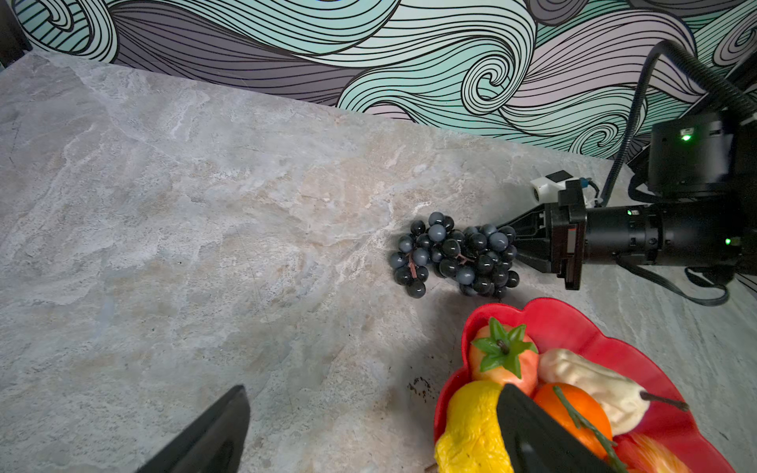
sideways alignment to the red scalloped fruit bowl at pixel (558, 327): Right by 18.5 centimetres.
end effector to the red scalloped fruit bowl at pixel (558, 327) axial: 13.8 centimetres.
